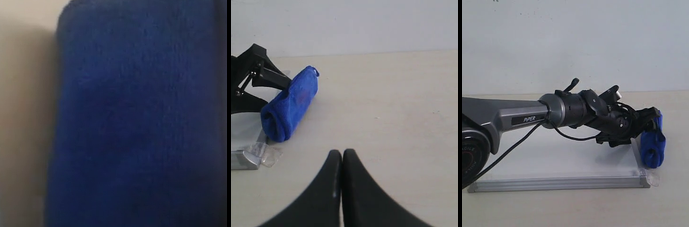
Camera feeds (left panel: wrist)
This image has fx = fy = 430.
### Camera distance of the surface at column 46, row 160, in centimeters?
16.1 cm

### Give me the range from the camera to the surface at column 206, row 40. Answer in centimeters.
11.9 cm

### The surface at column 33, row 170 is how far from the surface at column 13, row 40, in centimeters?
4.9 cm

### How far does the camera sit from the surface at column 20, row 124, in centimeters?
15.7 cm

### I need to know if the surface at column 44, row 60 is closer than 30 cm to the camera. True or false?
true

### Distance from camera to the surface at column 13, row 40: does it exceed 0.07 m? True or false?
true

